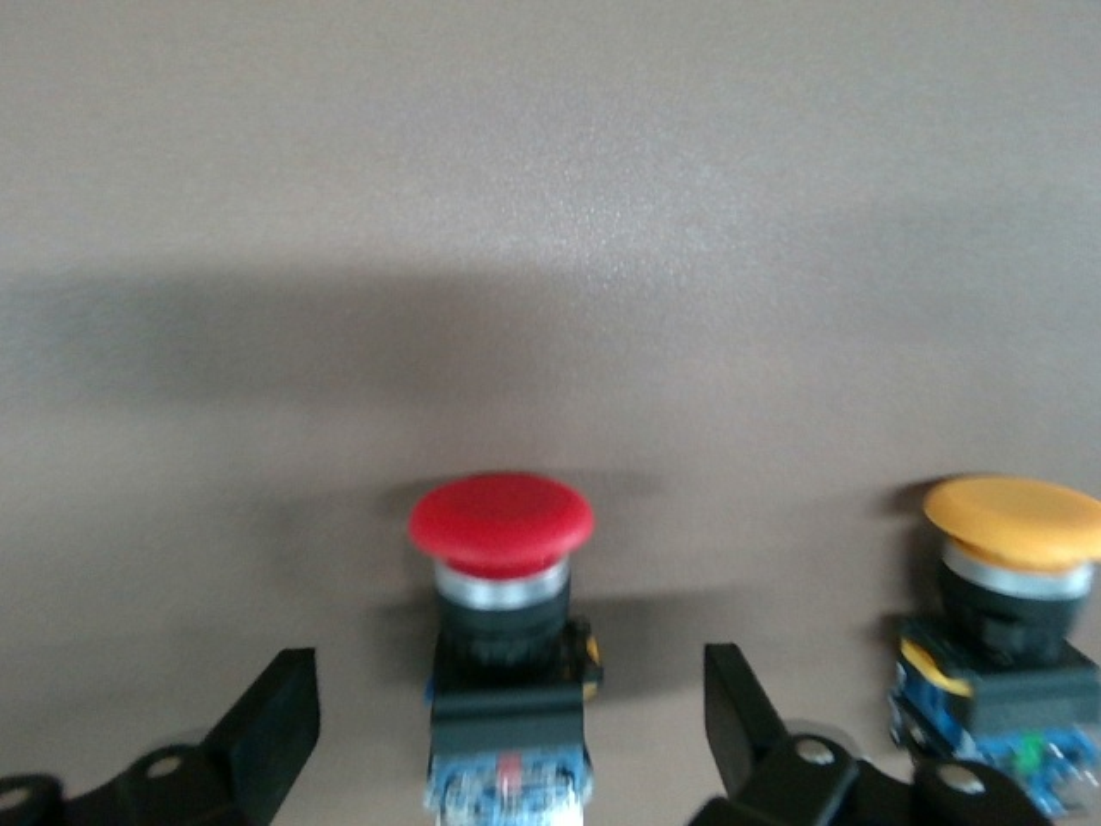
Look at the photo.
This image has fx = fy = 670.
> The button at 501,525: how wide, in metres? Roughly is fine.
roughly 0.04 metres
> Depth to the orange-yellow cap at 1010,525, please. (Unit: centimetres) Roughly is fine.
About 15 centimetres.
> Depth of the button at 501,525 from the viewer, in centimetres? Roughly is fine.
13 centimetres, roughly.
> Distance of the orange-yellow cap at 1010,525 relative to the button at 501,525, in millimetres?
113 millimetres or so.
